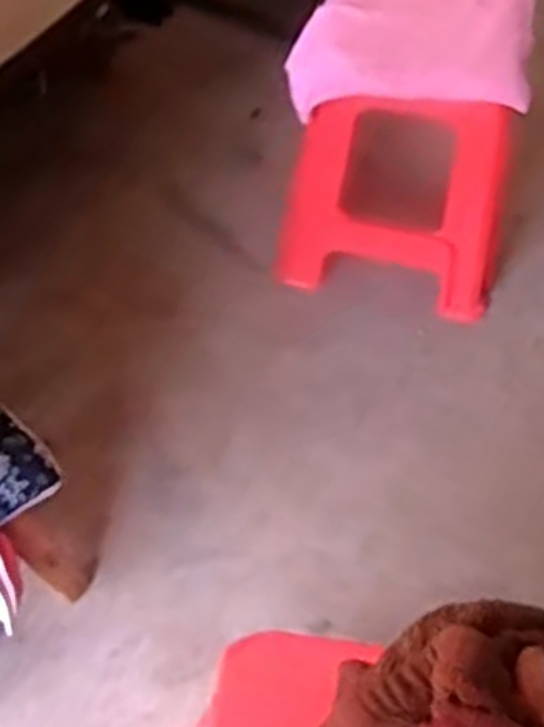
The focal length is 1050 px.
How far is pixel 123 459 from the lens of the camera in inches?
63.41

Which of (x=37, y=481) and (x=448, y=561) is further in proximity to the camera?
(x=448, y=561)

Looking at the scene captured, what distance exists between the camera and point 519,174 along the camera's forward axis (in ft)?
6.145

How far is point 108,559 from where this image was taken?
1.498 meters

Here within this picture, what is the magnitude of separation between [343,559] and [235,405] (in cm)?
30.5

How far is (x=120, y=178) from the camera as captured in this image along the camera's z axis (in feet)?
6.141

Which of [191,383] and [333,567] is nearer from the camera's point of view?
[333,567]

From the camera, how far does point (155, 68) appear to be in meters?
2.047

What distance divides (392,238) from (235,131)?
450mm

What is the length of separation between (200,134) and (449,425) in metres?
0.721

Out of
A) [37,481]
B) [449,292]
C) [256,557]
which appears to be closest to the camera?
[37,481]

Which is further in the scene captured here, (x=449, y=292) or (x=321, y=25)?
(x=449, y=292)

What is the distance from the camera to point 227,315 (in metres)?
1.747

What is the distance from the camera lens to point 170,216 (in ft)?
6.053

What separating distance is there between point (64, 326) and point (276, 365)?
355 millimetres

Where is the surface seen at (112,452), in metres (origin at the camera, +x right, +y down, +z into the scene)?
(-0.247, 0.138, 1.619)

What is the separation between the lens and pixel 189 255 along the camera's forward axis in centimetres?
181.0

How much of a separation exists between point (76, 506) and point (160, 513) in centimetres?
12.5

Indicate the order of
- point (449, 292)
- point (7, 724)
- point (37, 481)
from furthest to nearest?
point (449, 292) > point (7, 724) > point (37, 481)

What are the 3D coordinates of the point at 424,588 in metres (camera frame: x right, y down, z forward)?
(0.220, 0.324, 1.507)

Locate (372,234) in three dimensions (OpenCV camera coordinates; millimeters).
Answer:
(157, -202, 1654)

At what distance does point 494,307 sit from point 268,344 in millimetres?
401

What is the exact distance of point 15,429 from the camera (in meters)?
1.262
